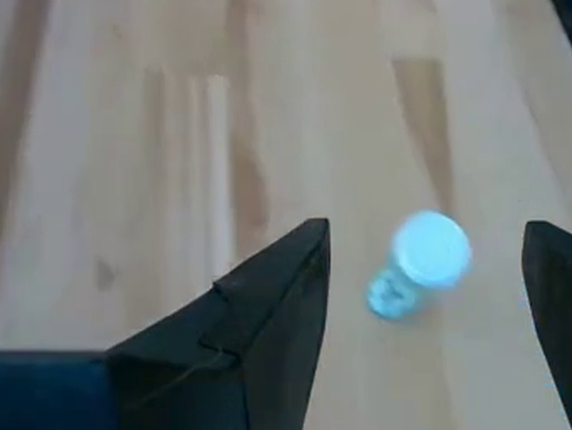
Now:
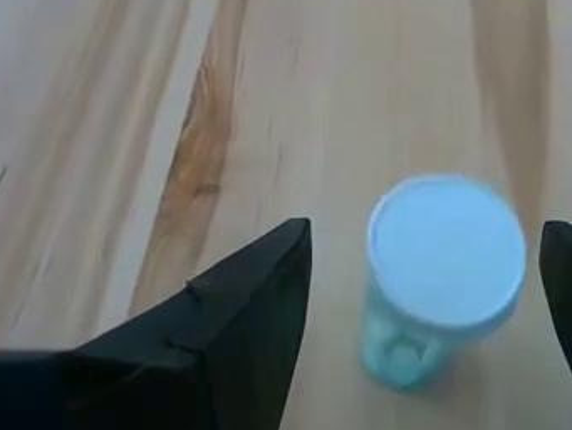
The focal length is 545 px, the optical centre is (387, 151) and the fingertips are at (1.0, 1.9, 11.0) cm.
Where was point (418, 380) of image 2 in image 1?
[405, 313]
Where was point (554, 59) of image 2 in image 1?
[450, 111]
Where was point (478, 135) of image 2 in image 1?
[414, 169]
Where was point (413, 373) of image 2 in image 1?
[403, 309]
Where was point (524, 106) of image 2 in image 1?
[437, 147]
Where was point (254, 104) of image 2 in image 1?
[272, 160]
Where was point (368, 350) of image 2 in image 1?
[372, 299]
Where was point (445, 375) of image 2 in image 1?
[422, 309]
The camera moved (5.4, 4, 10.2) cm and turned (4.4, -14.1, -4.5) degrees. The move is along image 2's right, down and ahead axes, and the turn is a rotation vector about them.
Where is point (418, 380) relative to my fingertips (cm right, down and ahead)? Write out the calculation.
In image 1: (405, 313)
Lens distortion: small
With the camera's turn undone = (405, 313) rotated by (-4.4, 14.1, 4.5) degrees = (530, 373)
Disparity in x = 530 - 418 = 112 px
Pixels from centre = 530 - 387 = 143 px
Depth = (focal length * move right - pixels from centre * move ahead) / disparity = (545 * 5.4 - 143 * 10.2) / 112 = (2943 - 1458.6) / 112 = 1484.4 / 112 = 13.3 cm
Right of the camera = (x - centre x) * depth / focal length = (418 - 387) * 13.3 / 545 = 0.8 cm
Down from the camera = (y - centre y) * depth / focal length = (380 - 151) * 13.3 / 545 = 5.6 cm
Offset = (right, down, depth) - fingertips = (0.8, 5.6, 13.3) - (1.0, 1.9, 11.0) = (-0.2, 3.7, 2.3) cm
Between the fingers? no
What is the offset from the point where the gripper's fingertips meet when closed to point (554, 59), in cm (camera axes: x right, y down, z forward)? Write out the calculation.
In image 1: (450, 111)
Lens distortion: small
With the camera's turn undone = (450, 111) rotated by (-4.4, 14.1, 4.5) degrees = (594, 163)
Disparity in y = 163 - 59 = 104 px
Pixels from centre = 163 - 151 = 12 px
Depth = (focal length * move down - pixels from centre * move ahead) / disparity = (545 * 4 - 12 * 10.2) / 104 = (2180 - 122.4) / 104 = 2057.6 / 104 = 19.8 cm
Right of the camera = (x - centre x) * depth / focal length = (554 - 387) * 19.8 / 545 = 6.1 cm
Down from the camera = (y - centre y) * depth / focal length = (59 - 151) * 19.8 / 545 = -3.3 cm
Offset = (right, down, depth) - fingertips = (6.1, -3.3, 19.8) - (1.0, 1.9, 11.0) = (5.1, -5.2, 8.8) cm
Between the fingers? no
